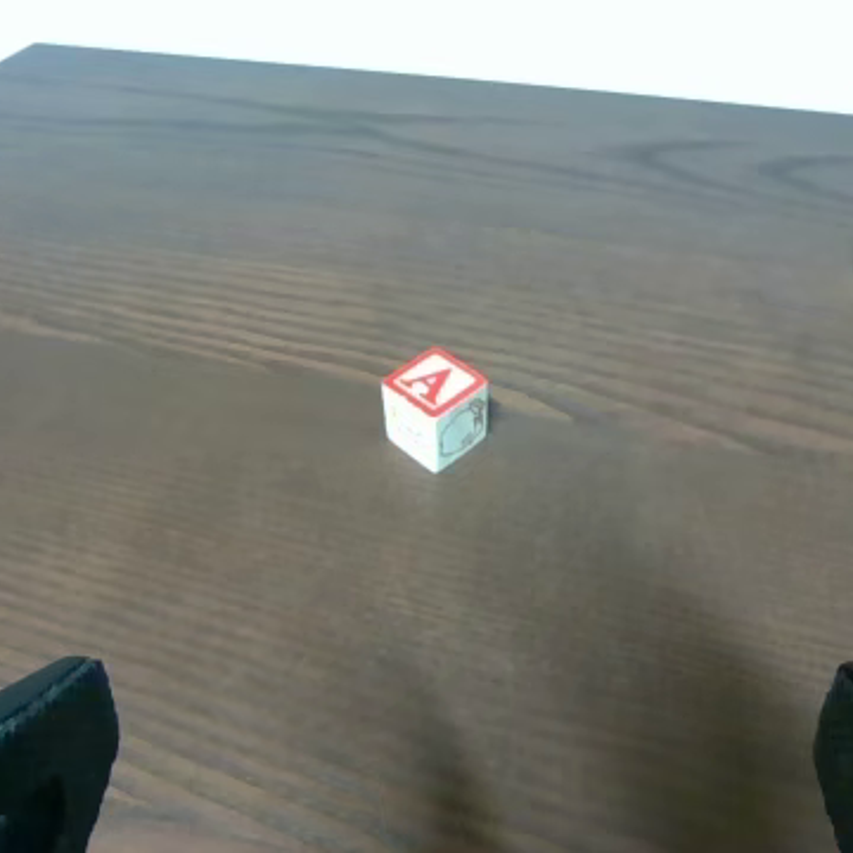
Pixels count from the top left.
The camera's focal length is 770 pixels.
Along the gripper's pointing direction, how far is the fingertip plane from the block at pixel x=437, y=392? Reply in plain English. Only counting the approach direction, the block at pixel x=437, y=392 is forward of the fingertip plane by 193 millimeters.
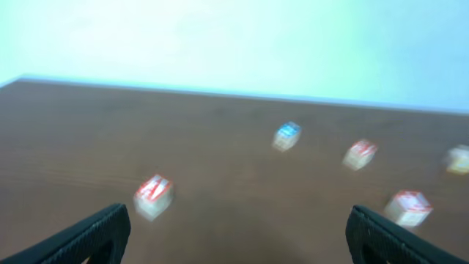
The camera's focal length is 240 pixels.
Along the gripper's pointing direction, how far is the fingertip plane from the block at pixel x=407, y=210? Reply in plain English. Only counting the approach direction, the block at pixel x=407, y=210 is forward of the fingertip plane by 162 millimeters.
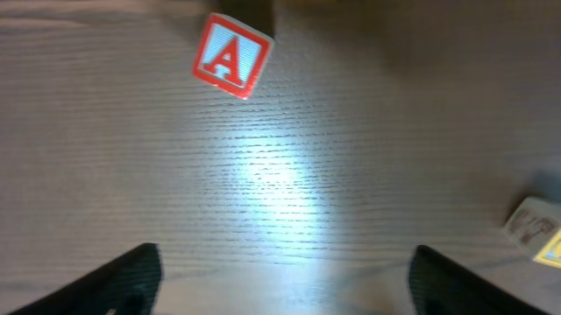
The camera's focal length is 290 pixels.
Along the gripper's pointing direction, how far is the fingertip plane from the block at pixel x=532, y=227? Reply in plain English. Only counting the approach direction, the block at pixel x=532, y=227 is forward of the fingertip plane by 73 millimeters.
